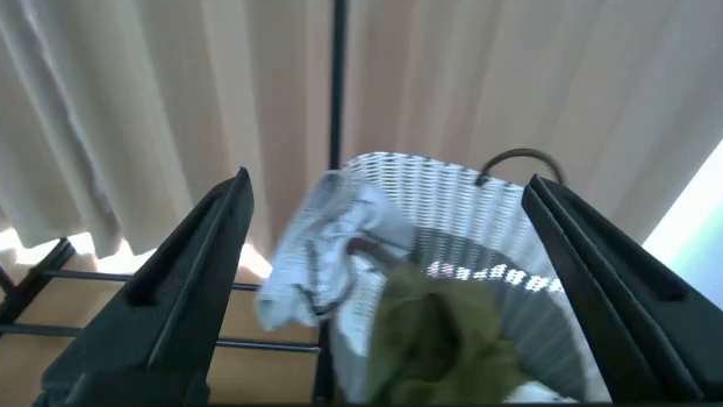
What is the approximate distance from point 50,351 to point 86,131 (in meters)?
0.462

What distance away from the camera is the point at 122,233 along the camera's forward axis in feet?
3.107

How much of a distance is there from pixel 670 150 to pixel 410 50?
0.631 m

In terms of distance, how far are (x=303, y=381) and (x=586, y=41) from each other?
883mm

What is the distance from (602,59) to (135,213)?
109.4cm

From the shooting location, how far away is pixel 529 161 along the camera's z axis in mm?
900

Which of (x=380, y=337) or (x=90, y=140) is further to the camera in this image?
(x=90, y=140)

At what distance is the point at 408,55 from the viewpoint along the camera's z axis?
0.718 metres

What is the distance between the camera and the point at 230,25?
2.182 feet

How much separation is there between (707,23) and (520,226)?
54.3 cm

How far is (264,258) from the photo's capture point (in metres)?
1.008

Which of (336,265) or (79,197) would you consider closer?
(336,265)

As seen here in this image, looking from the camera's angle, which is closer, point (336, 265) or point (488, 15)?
point (336, 265)

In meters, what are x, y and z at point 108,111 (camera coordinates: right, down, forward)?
(-0.498, -0.182, 0.737)

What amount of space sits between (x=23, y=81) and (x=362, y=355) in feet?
2.551

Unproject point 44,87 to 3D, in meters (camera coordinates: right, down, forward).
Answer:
(-0.604, -0.221, 0.711)

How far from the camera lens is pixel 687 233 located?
83.0 cm

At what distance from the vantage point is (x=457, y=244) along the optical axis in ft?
2.327

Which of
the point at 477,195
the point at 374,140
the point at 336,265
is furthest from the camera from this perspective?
the point at 374,140

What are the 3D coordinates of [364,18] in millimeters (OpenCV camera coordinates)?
(5, -332, 674)

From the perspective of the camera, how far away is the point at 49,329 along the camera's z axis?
0.803 meters

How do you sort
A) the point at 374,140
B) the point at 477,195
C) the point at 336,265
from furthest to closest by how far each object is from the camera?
the point at 374,140 → the point at 477,195 → the point at 336,265

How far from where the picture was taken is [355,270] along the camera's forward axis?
433 millimetres
